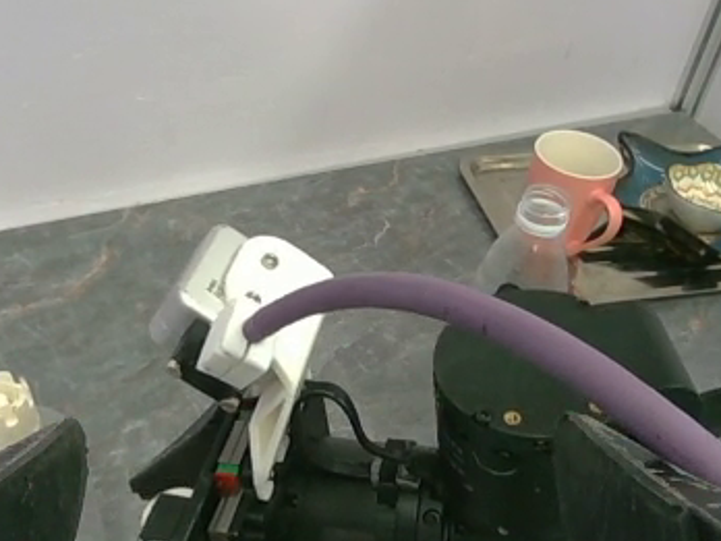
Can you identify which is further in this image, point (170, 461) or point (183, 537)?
point (170, 461)

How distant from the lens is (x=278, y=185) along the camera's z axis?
87.9 centimetres

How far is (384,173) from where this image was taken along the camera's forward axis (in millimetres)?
915

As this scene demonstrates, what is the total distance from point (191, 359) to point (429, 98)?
29.77 inches

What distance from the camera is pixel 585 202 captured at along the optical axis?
0.765m

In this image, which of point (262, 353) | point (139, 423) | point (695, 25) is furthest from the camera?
point (695, 25)

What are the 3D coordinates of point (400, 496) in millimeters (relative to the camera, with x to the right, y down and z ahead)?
(14, 76, 271)

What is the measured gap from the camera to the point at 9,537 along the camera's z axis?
0.113m

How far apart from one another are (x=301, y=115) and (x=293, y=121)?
0.036ft

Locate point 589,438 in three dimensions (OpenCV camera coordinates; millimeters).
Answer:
(39, 28, 137)

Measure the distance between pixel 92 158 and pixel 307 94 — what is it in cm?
23.3

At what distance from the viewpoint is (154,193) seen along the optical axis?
33.41 inches

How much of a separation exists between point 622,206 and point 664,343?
655 mm

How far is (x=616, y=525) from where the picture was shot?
0.120 meters

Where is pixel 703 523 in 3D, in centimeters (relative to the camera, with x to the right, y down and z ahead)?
(4.0, 3.0, 9.5)

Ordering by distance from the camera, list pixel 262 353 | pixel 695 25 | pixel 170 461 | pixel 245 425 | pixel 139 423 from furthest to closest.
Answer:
1. pixel 695 25
2. pixel 139 423
3. pixel 170 461
4. pixel 245 425
5. pixel 262 353

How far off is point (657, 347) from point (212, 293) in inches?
4.89

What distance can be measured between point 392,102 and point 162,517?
2.421 ft

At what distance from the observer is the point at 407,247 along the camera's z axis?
817mm

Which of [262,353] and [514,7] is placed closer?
[262,353]

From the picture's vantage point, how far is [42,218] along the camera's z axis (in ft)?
2.631

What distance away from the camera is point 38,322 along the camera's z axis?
0.691 meters
